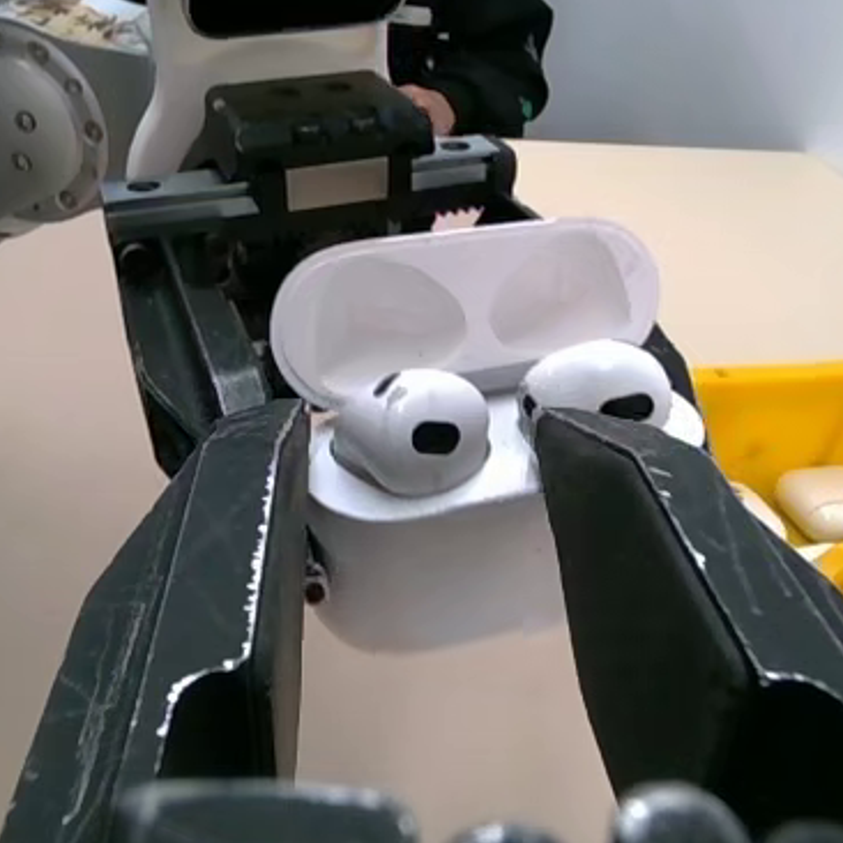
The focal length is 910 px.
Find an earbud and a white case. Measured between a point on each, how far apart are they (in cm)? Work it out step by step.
Earbud: pixel (413, 434), depth ≈ 10.7 cm
White case: pixel (521, 291), depth ≈ 12.8 cm
Difference in the image plane ≈ 2.5 cm
Depth difference = 12.8 − 10.7 = 2.1 cm
Distance = √(difference in the image plane² + depth difference²) = √(2.5² + 2.1²) = 3.3 cm
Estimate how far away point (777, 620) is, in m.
0.062
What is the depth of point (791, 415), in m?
0.405
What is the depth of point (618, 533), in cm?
7.7
